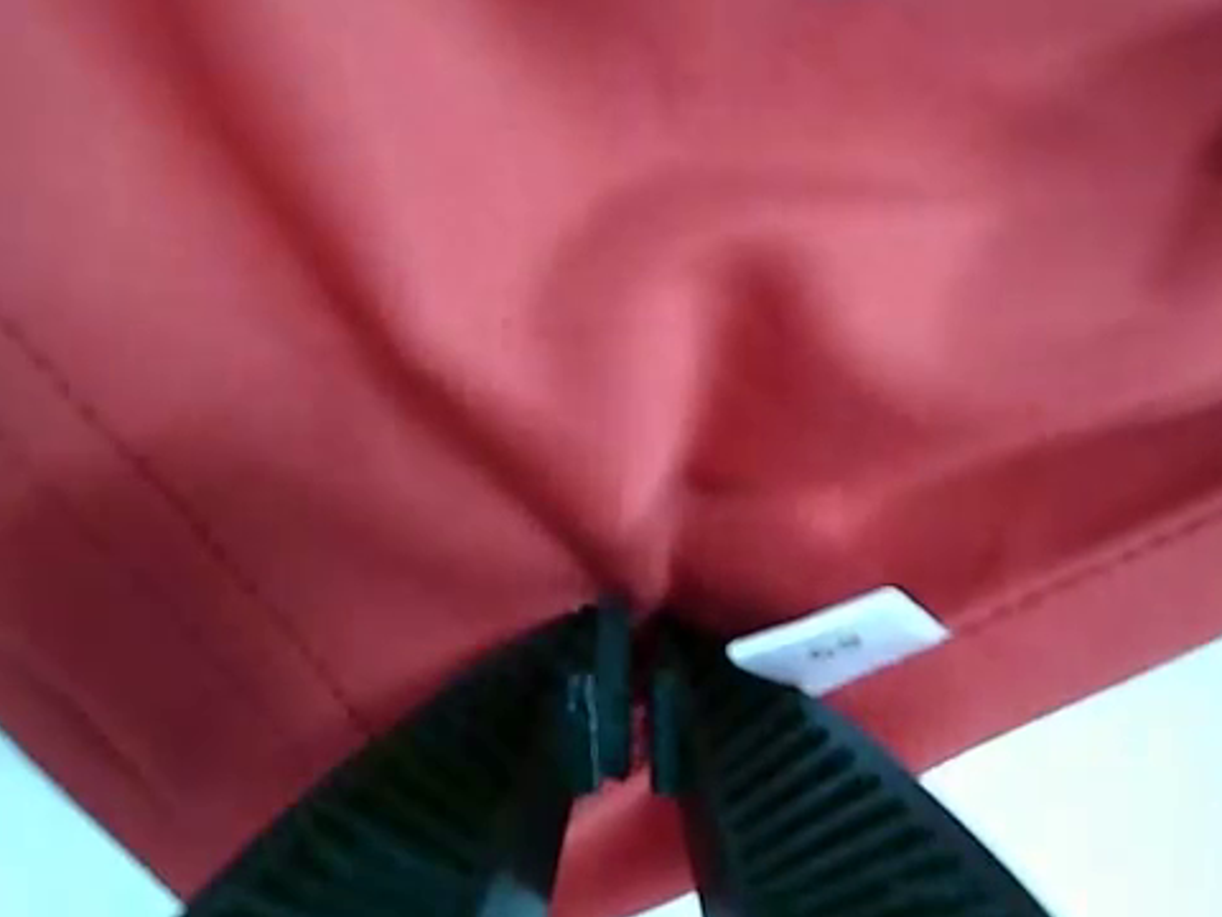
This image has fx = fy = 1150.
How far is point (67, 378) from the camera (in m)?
0.115
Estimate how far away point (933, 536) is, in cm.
13.1
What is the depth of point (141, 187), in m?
0.108
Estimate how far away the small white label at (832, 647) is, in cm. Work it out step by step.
Real size ≈ 1.9 cm
Edge pixels: (756, 674), (927, 614)
Apparent size = √((927 - 756)² + (674 - 614)²) = 181 px
Distance from the camera = focal length × real size / apparent size = 1150 × 1.9 / 181 = 12.1 cm
